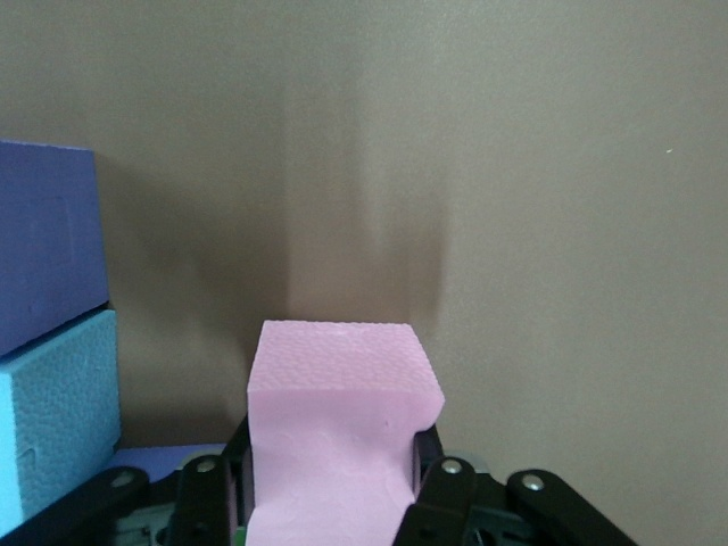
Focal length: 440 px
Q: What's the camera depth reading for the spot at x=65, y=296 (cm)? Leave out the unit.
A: 15.1
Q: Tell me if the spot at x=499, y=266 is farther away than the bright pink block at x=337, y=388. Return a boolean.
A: true
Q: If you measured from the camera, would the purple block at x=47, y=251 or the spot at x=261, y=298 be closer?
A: purple block at x=47, y=251
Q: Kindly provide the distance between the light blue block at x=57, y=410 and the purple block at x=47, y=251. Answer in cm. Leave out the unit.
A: 5.3
